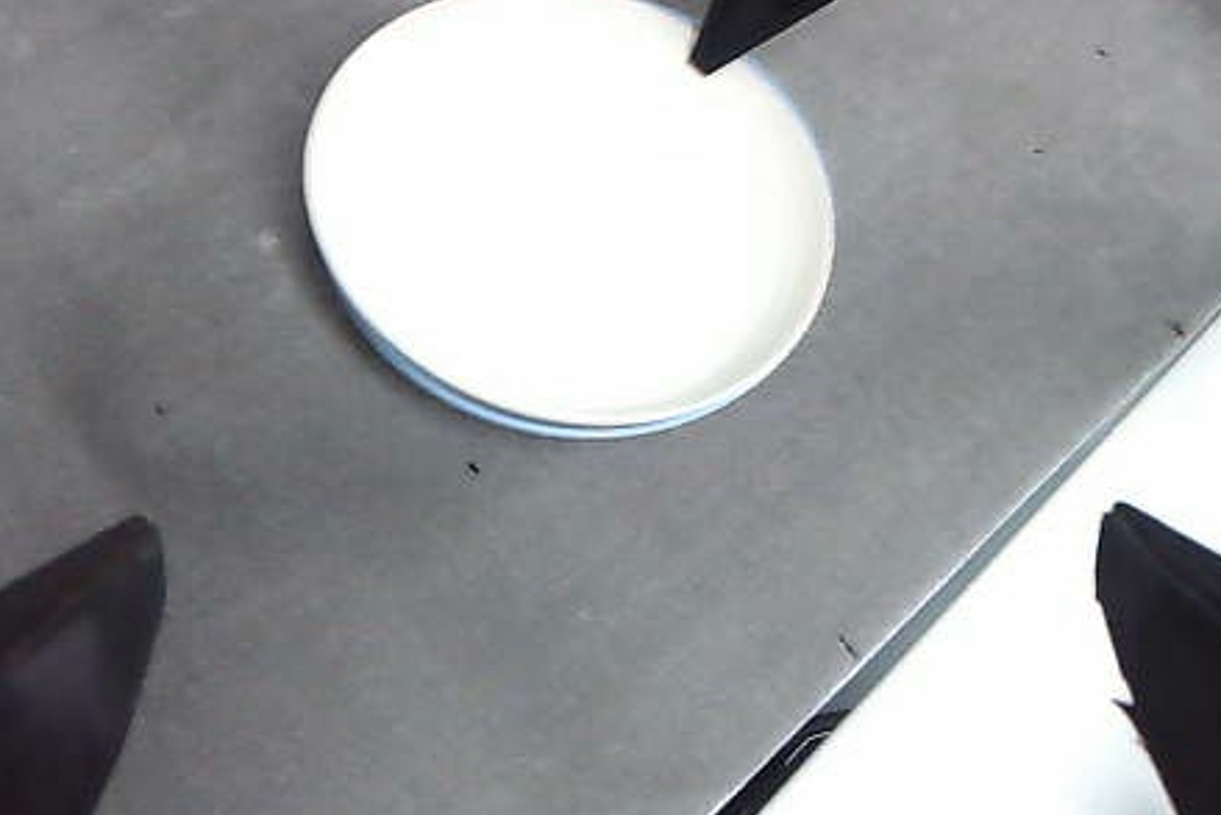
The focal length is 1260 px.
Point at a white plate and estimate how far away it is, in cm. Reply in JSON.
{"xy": [574, 201], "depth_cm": 54.1}
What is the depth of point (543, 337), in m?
0.508
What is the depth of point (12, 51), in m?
0.573
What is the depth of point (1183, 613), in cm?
10.3
